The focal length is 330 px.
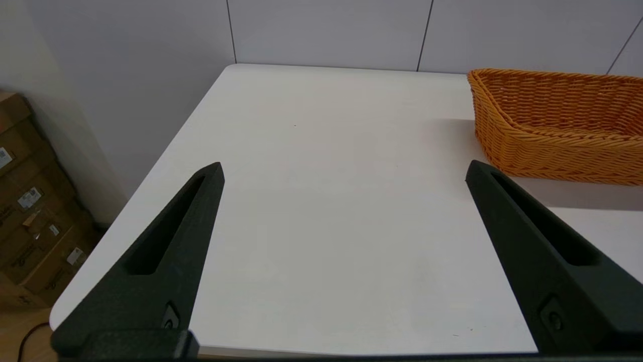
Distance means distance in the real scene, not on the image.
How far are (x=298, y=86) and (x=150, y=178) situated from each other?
34.2cm

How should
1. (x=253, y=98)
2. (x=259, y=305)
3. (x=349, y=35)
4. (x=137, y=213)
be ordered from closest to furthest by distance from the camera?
1. (x=259, y=305)
2. (x=137, y=213)
3. (x=253, y=98)
4. (x=349, y=35)

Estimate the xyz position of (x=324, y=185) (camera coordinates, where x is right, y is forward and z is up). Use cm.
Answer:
(-0.3, 42.3, 0.0)

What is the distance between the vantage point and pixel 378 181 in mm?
434

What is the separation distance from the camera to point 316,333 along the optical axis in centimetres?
27.4

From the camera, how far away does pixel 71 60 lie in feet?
2.396

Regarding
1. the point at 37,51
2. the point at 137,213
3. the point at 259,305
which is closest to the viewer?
the point at 259,305

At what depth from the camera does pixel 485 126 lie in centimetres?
46.2

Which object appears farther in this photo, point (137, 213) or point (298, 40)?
point (298, 40)

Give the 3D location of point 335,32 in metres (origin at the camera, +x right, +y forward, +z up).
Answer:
(0.020, 0.682, 0.322)

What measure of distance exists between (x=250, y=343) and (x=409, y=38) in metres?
0.658

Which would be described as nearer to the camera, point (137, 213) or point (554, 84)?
point (137, 213)

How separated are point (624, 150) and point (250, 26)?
25.94 inches

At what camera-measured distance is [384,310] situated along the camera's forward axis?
0.294 m

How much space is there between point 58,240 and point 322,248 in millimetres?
1153

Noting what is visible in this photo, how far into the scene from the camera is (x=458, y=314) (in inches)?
11.57

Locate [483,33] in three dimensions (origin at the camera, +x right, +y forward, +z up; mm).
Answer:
(333, 681, 322)

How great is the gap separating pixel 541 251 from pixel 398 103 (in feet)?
1.840

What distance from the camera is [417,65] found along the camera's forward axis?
2.387ft

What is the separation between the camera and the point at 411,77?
70.9cm

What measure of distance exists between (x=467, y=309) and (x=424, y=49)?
58.5 centimetres

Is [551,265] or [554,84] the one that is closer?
[551,265]

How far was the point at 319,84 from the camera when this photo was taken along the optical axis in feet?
2.143
